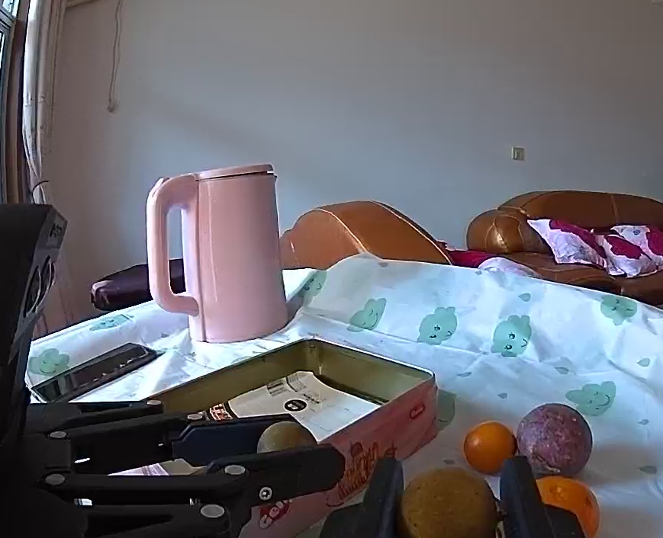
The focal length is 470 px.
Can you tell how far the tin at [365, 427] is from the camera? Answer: 0.27 meters.
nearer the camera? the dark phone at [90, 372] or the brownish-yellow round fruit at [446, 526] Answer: The brownish-yellow round fruit.
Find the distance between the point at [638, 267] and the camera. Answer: 2.41 meters or so.
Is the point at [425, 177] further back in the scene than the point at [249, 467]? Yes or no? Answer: yes
